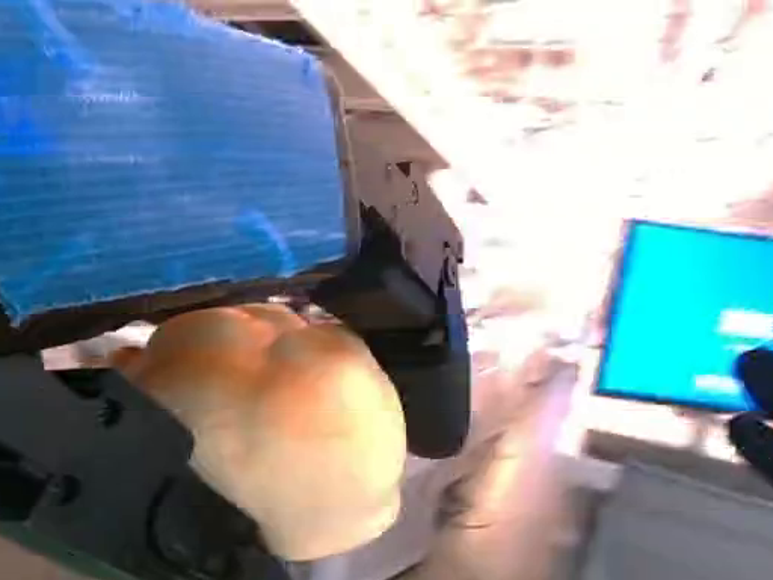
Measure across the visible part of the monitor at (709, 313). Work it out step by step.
Actual size ~ 33.9 cm
Endpoints: (696, 408), (721, 232)
Apparent size = sqrt((721 - 696)**2 + (408 - 232)**2) = 178 px
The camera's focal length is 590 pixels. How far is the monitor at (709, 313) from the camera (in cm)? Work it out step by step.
Distance from the camera = focal length * actual size / apparent size = 590 * 33.9 / 178 = 112.4 cm
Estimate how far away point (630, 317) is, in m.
1.144
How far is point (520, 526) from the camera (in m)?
2.788
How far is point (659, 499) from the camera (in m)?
0.945
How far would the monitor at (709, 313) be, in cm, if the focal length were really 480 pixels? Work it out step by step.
Distance from the camera = focal length * actual size / apparent size = 480 * 33.9 / 178 = 91.4 cm
